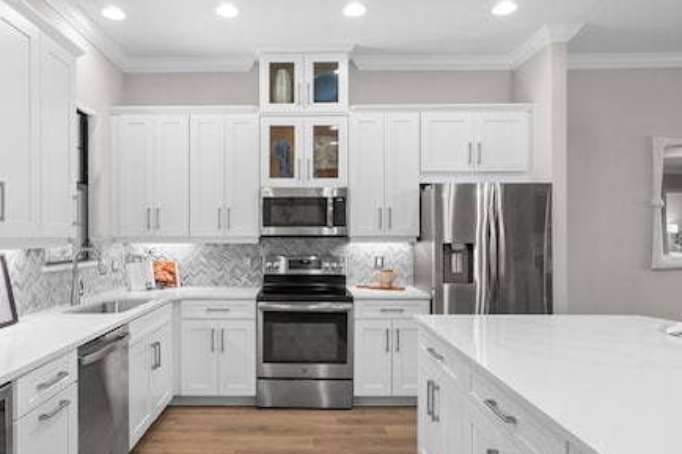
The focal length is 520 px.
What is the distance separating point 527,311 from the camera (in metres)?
3.92

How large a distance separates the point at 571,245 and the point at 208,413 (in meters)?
3.37

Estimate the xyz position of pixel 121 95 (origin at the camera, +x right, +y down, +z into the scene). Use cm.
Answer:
(-193, -116, 442)

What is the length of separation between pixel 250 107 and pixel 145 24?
1.01 metres

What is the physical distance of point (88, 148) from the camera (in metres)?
3.96

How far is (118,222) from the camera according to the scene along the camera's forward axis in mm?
4136

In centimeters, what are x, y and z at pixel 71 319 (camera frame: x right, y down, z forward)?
(-143, 49, 262)

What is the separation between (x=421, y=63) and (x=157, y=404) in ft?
11.5

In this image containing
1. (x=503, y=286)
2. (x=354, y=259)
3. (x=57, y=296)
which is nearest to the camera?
(x=57, y=296)

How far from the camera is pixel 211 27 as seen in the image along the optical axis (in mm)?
3785

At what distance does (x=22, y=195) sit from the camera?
7.36 feet

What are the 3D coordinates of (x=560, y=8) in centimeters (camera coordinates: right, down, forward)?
(148, -149, 373)

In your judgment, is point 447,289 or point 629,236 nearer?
point 447,289

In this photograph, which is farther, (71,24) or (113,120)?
(113,120)

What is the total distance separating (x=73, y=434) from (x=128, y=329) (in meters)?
0.76

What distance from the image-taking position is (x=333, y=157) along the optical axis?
429 cm

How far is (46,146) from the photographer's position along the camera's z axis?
2478 mm

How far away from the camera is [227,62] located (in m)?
4.50

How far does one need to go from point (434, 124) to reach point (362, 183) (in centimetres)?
76

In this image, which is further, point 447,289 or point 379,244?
point 379,244

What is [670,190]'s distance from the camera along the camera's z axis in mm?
4768

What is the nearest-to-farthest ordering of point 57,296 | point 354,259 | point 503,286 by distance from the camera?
1. point 57,296
2. point 503,286
3. point 354,259

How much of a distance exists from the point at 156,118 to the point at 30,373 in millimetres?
2813
